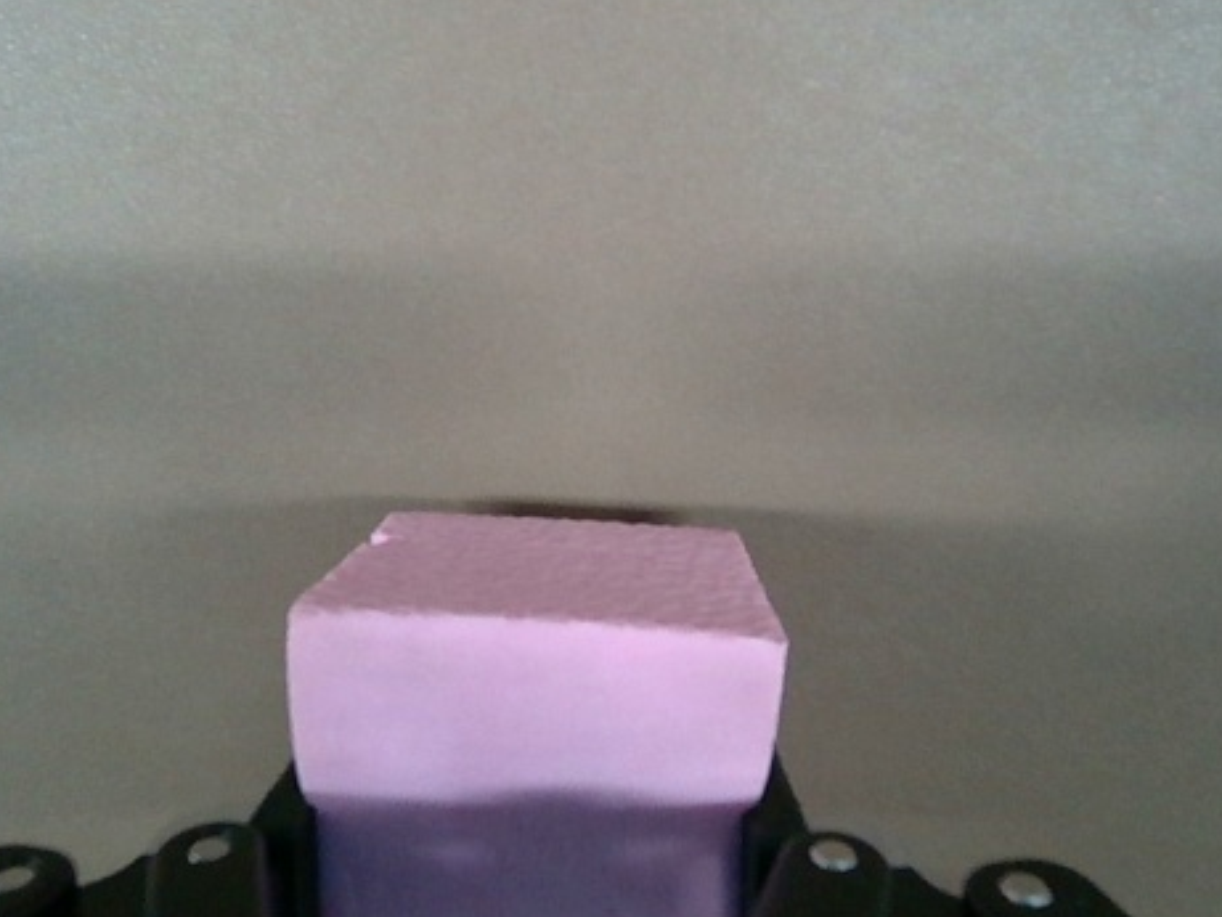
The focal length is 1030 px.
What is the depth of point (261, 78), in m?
0.180
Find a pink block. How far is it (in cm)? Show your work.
Pixel: (534, 701)
Opposite edges: (298, 769), (767, 769)
Span in pixels = 767 - 298 = 469 px
Actual span ≈ 5.6 cm
Depth = focal length * actual span / span in pixels = 1030 * 5.6 / 469 = 12.3 cm
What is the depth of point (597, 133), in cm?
18.2
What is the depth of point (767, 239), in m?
0.186
